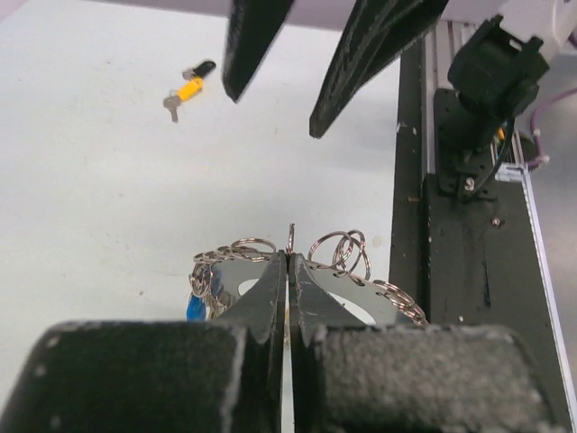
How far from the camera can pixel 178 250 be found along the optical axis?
38.6 cm

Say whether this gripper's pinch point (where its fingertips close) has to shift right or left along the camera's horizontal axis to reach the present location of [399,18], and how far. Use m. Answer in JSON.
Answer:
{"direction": "right", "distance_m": 0.046}

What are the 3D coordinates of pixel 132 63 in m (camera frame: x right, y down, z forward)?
(-0.256, -0.251, 0.564)

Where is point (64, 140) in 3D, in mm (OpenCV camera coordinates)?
(-306, -106, 470)

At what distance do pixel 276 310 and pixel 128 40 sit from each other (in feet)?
2.196

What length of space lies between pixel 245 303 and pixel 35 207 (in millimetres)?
433

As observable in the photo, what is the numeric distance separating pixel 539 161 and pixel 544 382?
283mm

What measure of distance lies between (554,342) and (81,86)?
0.687 meters

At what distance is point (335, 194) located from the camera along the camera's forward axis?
0.432m

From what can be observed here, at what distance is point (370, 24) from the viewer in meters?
0.117

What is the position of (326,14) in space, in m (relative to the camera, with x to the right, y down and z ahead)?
(0.067, -0.390, 0.667)

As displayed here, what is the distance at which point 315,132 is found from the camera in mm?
142

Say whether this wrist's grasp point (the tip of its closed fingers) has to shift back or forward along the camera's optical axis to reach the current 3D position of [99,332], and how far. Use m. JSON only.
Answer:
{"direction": "back", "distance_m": 0.115}

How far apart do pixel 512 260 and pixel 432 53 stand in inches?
15.45

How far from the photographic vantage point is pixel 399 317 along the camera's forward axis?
7.12 inches

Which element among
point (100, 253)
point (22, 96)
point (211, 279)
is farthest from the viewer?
point (22, 96)

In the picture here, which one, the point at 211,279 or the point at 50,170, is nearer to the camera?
the point at 211,279

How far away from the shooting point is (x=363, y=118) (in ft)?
1.660

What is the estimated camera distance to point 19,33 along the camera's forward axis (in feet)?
1.960

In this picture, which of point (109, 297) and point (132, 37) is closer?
point (109, 297)

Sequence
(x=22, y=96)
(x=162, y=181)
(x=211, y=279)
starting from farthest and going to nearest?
1. (x=22, y=96)
2. (x=162, y=181)
3. (x=211, y=279)

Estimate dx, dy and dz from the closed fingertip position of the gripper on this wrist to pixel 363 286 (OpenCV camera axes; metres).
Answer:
(0.036, 0.014, 0.019)

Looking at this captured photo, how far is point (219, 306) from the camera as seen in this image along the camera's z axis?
0.675 feet

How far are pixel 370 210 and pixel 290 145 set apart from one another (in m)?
0.140

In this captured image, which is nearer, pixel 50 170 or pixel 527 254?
pixel 527 254

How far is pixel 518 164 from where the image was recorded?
1.511 ft

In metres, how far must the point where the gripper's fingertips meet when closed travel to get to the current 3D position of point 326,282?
0.031
